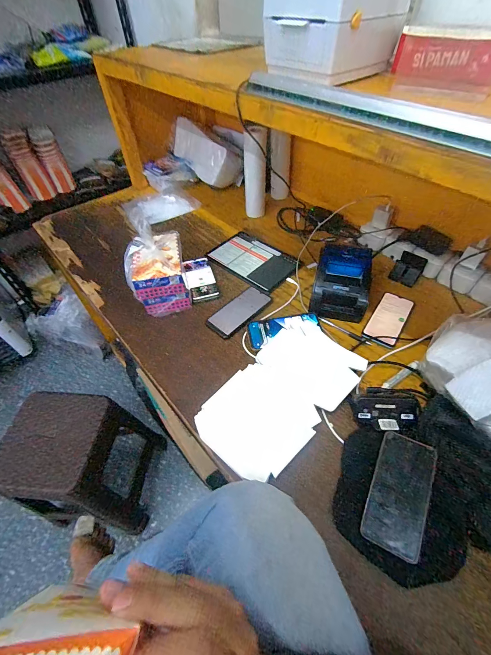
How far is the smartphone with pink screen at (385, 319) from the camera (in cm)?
68.5
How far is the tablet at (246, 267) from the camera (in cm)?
84.5
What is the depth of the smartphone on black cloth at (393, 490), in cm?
44.1
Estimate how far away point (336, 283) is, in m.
0.649
